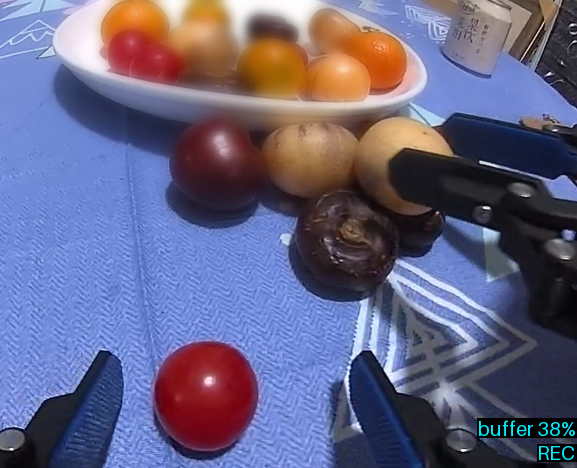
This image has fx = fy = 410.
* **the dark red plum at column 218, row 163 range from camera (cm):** 15.4
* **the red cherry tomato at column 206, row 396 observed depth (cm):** 9.6
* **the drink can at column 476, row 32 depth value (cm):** 36.9
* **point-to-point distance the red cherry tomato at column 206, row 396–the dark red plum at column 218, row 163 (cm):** 8.9
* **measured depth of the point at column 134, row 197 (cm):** 17.0
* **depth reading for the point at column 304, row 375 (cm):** 13.1
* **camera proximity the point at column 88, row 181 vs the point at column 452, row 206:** point at column 452, row 206
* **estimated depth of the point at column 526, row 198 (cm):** 9.5
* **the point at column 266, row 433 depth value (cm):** 11.5
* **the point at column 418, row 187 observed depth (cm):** 13.0
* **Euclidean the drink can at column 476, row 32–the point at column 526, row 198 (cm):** 36.9
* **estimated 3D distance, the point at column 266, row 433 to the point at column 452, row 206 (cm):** 8.9
